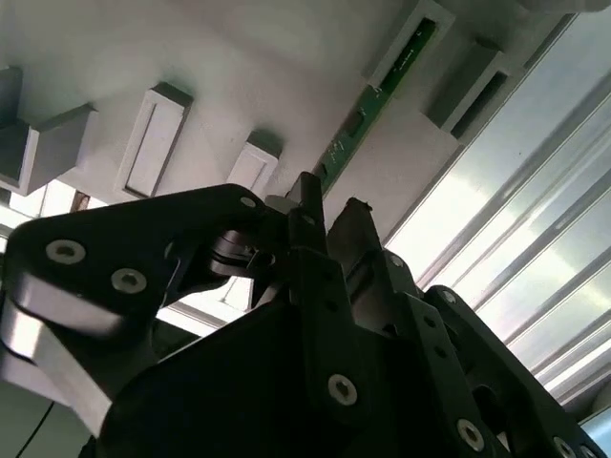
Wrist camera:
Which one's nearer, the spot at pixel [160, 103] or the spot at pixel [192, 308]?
spot at pixel [160, 103]

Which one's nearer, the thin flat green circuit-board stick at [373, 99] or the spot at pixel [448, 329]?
spot at pixel [448, 329]

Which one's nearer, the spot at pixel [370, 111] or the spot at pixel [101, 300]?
spot at pixel [101, 300]

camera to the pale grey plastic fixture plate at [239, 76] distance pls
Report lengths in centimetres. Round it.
17

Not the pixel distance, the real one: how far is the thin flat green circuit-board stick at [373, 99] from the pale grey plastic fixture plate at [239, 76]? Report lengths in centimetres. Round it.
6

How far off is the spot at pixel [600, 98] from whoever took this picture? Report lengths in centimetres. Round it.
18

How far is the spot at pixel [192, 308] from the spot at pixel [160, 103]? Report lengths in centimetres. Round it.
14

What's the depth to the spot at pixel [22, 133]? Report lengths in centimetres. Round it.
18

